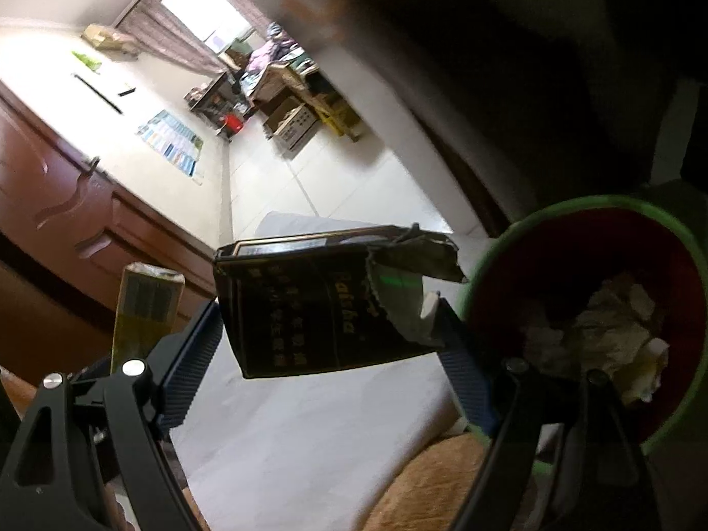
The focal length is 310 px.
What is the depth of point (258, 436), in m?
0.348
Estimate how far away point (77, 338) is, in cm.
52.5
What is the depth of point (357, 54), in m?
0.232
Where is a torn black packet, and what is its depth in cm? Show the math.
Pixel: (300, 306)
Edges: (334, 231), (348, 368)
Span in pixels = √((348 − 334)² + (368 − 231)²) = 138 px
Actual span ≈ 4.8 cm
Depth = focal length × actual span / span in pixels = 310 × 4.8 / 138 = 10.8 cm
